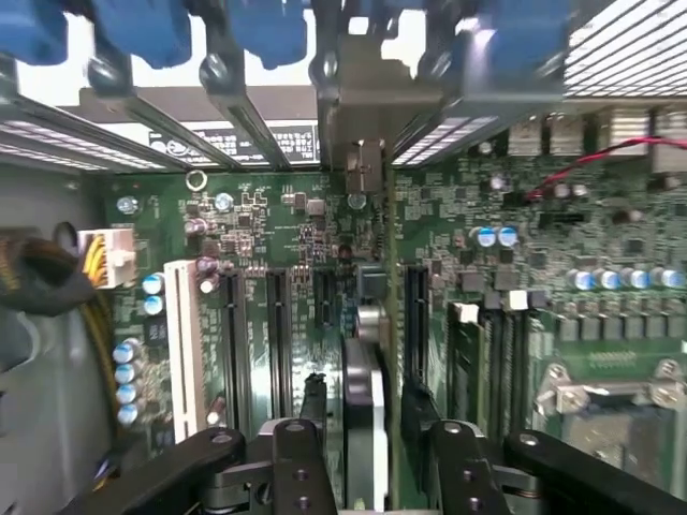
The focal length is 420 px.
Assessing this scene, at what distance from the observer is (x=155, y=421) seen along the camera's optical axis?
0.627 ft

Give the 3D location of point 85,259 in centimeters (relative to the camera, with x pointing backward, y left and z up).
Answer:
(-15.7, 9.6, 0.1)

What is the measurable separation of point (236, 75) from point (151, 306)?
0.13 metres

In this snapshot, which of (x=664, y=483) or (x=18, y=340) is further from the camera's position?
(x=664, y=483)

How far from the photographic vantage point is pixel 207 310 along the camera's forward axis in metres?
0.19

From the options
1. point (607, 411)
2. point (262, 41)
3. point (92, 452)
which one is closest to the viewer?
point (262, 41)

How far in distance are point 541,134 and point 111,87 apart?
16.0cm

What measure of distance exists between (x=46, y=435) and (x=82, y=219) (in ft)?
0.28

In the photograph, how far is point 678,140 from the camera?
6.37 inches

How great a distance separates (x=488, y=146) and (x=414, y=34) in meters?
0.11

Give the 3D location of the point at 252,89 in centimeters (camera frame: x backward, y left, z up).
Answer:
(-8.0, 1.7, 3.3)

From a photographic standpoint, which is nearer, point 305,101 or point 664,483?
point 305,101

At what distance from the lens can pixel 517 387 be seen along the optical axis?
197 millimetres

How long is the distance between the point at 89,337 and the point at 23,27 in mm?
148

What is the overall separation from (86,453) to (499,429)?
7.22 inches

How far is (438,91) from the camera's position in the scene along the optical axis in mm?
81

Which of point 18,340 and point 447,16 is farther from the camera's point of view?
point 18,340

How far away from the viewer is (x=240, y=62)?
7.6 cm

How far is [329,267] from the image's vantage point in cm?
19.0

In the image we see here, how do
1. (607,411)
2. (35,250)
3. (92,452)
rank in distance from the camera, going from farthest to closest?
(607,411) > (92,452) > (35,250)

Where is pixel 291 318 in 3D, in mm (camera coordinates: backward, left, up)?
(-190, 23, -25)

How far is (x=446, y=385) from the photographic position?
0.20 metres

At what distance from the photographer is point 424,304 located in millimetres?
185
